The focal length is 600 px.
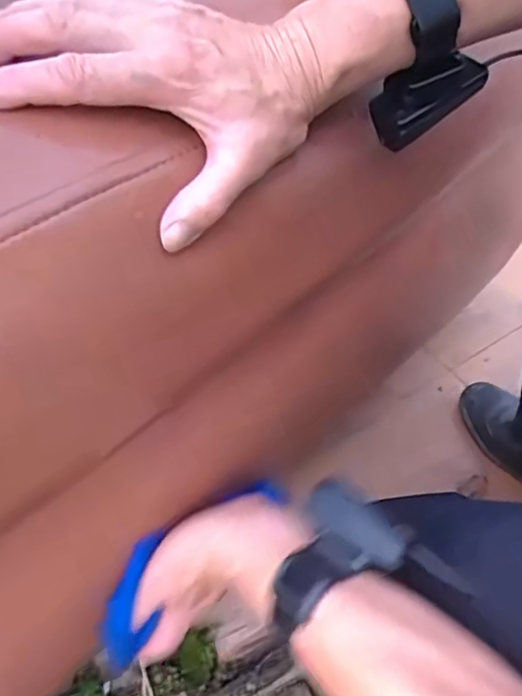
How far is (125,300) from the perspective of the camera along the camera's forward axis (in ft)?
1.001

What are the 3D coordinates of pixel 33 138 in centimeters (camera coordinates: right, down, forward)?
(-10.4, -9.8, 29.3)

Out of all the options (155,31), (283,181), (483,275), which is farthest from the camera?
(483,275)

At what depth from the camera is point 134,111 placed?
302 millimetres

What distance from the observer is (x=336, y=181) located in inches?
15.14

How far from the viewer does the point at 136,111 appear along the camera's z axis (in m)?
0.302

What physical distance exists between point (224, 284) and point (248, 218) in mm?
39

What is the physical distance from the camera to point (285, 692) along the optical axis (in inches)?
24.18

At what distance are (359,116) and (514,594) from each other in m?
0.305

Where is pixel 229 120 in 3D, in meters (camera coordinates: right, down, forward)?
(-0.014, -0.112, 0.300)

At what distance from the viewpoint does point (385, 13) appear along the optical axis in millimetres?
305

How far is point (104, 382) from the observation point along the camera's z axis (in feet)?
1.036

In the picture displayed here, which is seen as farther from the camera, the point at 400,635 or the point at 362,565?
the point at 362,565

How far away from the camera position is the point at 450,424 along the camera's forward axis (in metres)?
0.851

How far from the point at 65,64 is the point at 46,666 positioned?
399 millimetres

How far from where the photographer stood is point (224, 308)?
0.352 m

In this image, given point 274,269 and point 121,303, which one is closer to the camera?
point 121,303

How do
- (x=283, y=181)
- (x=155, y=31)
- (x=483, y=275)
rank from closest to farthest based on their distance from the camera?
(x=155, y=31)
(x=283, y=181)
(x=483, y=275)

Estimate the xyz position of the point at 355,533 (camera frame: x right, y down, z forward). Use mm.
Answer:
(61, 117, 378)

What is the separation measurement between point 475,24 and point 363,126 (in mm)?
90

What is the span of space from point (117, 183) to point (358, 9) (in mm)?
154

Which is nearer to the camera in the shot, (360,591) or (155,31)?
(155,31)

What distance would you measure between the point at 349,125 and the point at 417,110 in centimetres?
4.7
